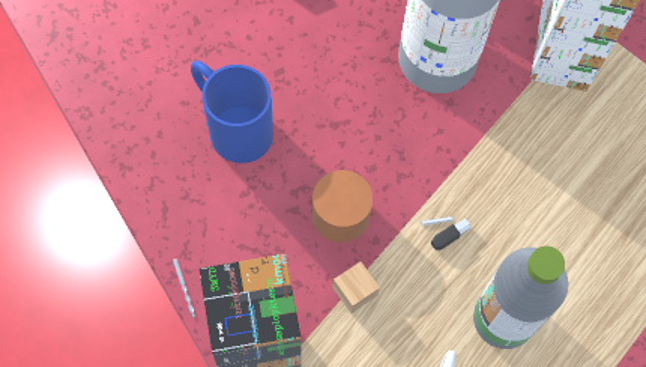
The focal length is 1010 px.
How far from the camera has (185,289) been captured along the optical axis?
1.012 metres

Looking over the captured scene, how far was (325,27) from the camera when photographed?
1.129 m

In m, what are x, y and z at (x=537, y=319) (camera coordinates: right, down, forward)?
(0.191, 0.121, 0.885)

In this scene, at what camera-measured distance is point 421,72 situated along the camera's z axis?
1074mm

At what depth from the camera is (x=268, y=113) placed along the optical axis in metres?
1.000

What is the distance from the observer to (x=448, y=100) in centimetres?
110.0

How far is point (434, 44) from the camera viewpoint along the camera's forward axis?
39.80 inches

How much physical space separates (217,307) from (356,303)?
22.1 centimetres

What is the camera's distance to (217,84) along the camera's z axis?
102.3cm

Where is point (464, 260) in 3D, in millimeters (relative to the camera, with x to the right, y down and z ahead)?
(146, 80, 1032)

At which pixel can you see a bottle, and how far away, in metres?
(522, 297), 0.865 metres

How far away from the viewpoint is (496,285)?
89.0 cm
